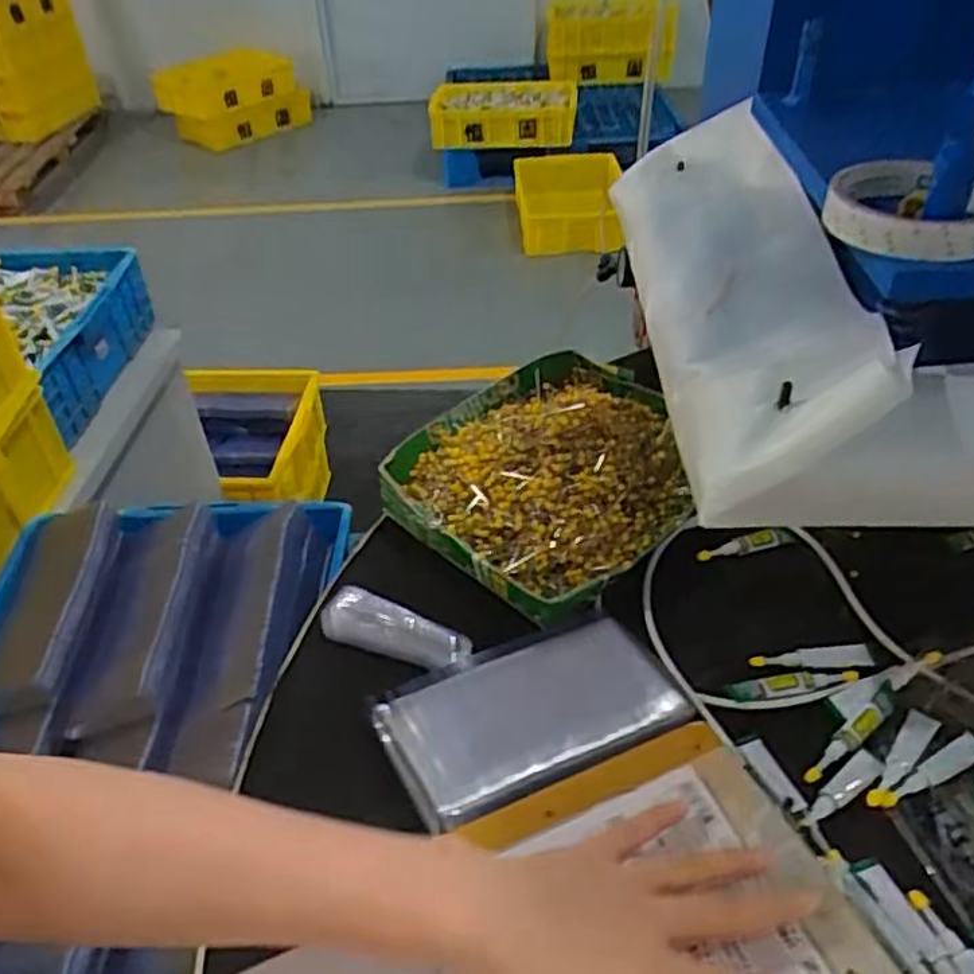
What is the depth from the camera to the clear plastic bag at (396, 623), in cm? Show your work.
Edge pixels: (325, 606), (470, 655)
True size across the view ≈ 9.8 cm
Size in the image = √((470 − 325)² + (655 − 606)²) = 153 px
Focal length ≈ 820 px
Distance = focal length × true size / size in the image = 820 × 9.8 / 153 = 52.5 cm
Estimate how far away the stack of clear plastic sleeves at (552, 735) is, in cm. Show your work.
Edge pixels: (397, 777), (655, 660)
True size across the view ≈ 16.3 cm
Size in the image = √((655 − 397)² + (777 − 660)²) = 283 px
Distance = focal length × true size / size in the image = 820 × 16.3 / 283 = 47.2 cm
